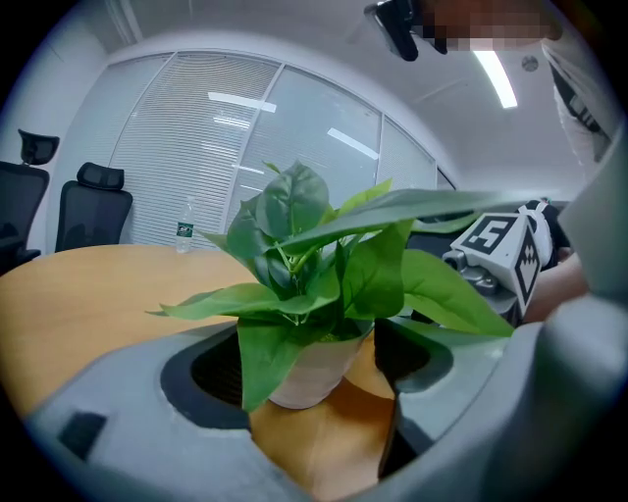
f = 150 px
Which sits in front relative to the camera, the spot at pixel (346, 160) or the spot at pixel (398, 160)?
the spot at pixel (346, 160)
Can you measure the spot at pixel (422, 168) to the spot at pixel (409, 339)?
92.7 inches
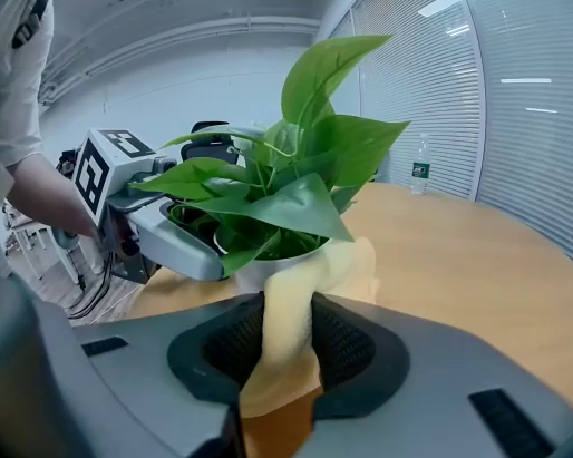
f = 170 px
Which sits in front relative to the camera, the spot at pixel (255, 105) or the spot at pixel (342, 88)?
the spot at pixel (342, 88)
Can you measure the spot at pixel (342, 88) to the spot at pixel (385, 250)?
81.0 inches
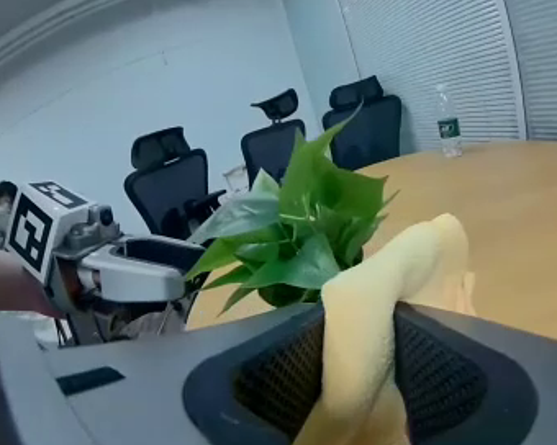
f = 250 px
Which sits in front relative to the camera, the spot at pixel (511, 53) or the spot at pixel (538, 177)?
the spot at pixel (538, 177)
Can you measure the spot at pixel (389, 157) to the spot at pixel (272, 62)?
76.4 inches
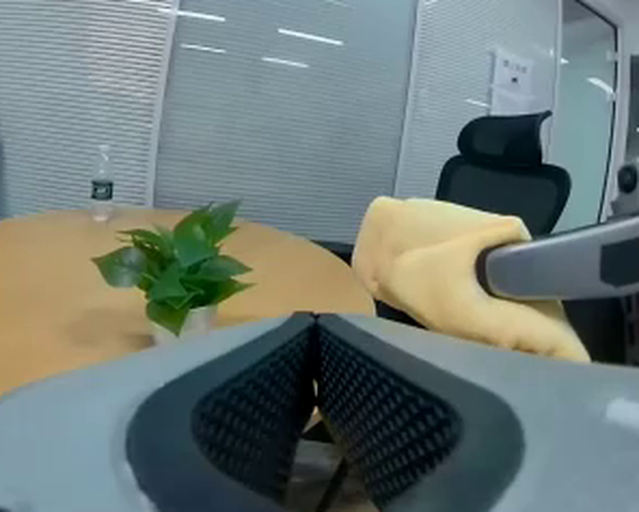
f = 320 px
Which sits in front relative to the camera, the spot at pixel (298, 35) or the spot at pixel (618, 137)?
the spot at pixel (298, 35)
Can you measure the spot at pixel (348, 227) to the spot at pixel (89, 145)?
47.9 inches
